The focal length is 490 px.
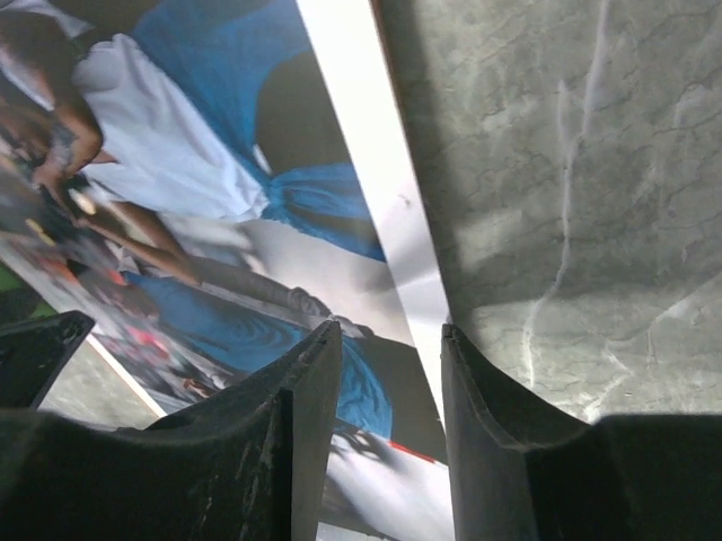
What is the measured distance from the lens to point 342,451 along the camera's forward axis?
11.20 inches

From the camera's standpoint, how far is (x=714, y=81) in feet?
0.263

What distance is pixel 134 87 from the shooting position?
14.7 cm

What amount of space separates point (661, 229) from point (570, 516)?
8.7cm

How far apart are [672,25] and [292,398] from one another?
0.093 meters

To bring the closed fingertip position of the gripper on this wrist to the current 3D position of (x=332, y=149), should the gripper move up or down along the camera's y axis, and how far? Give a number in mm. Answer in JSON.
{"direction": "up", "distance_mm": 49}

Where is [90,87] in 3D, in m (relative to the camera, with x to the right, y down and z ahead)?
(-0.082, -0.056, 0.156)

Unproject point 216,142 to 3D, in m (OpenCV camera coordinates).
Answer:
(-0.042, -0.037, 0.147)

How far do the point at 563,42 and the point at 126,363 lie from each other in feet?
1.167

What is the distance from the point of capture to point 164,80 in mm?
140

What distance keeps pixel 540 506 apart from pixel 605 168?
7.8cm

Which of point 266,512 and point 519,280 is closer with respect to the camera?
point 266,512

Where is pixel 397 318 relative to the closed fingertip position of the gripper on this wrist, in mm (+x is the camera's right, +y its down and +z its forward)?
(4, -2, 17)

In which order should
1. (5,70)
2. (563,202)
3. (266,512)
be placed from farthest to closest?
1. (5,70)
2. (563,202)
3. (266,512)

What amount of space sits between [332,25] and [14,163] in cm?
17.9

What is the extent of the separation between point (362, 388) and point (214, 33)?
14.8 cm

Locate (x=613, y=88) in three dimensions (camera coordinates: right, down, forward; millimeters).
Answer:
(48, -35, 89)

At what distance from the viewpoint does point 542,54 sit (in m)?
0.091

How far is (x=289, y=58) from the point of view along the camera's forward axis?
0.115 metres

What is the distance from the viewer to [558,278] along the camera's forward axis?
0.129m

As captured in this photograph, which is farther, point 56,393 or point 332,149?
point 56,393

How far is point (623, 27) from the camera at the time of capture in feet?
0.267

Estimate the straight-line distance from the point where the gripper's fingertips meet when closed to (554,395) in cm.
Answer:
6.7

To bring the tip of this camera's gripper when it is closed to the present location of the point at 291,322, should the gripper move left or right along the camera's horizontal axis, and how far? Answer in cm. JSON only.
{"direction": "left", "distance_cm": 3.7}

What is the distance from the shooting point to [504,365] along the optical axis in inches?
6.56

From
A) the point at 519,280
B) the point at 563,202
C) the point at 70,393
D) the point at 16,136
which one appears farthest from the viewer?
the point at 70,393
